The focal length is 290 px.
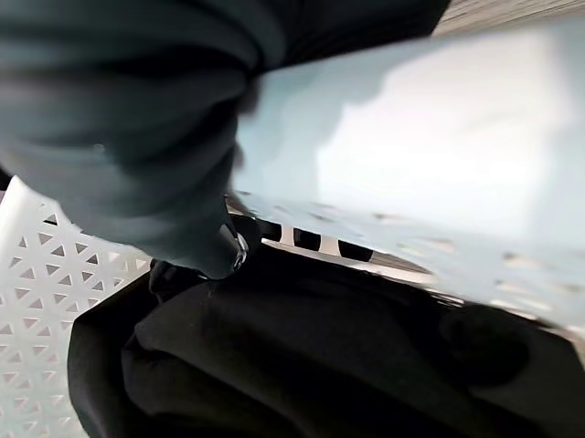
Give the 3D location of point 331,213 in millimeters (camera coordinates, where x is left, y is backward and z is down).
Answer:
(-12, -67, -5)

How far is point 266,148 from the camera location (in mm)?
64

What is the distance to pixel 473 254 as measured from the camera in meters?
0.055

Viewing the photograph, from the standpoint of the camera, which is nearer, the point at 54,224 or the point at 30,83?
the point at 30,83

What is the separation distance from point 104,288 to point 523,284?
0.647ft

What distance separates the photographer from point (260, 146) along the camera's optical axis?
0.213 ft

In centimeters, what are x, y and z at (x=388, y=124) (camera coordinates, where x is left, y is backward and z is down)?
(-1.8, -4.8, -1.8)

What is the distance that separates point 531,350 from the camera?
84 millimetres

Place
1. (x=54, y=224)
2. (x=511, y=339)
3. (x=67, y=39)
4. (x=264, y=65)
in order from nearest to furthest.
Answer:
(x=67, y=39) < (x=264, y=65) < (x=511, y=339) < (x=54, y=224)

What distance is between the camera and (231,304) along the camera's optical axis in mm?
112

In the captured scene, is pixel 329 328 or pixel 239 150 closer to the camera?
pixel 239 150

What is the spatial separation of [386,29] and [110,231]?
0.076 meters

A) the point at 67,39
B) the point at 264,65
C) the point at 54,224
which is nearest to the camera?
the point at 67,39

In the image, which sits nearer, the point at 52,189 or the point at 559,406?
the point at 52,189

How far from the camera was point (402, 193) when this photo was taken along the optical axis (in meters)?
0.050

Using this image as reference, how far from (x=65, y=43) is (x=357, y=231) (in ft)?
0.212

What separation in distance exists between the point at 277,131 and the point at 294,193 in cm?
1.4

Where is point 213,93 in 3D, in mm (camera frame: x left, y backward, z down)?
(12, -54, -26)

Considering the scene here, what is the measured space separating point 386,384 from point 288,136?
3.23 inches

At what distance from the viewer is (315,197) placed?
0.207 ft

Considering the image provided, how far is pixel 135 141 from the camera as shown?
50mm

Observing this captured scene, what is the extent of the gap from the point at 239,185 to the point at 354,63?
3.8 cm

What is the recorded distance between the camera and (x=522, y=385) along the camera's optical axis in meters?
0.083
